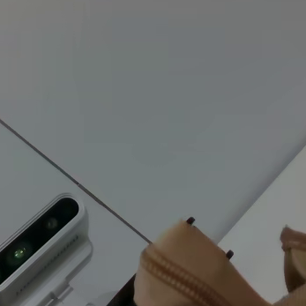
1. What's the as-the-crow-flies distance from point column 94, row 218 to point column 72, row 43?
1. 4.0 inches
2. 6.1 inches
3. 9.4 inches
4. 2.6 inches
3
2. Compare point column 301, row 186 with point column 73, row 199: which one is closer to the camera?
1. point column 301, row 186
2. point column 73, row 199
2
3. How far away does point column 228, row 122 sit from the point where this was shot?
1. 29.7 inches
2. 17.4 inches
3. 10.1 inches
4. 50.9 inches
1
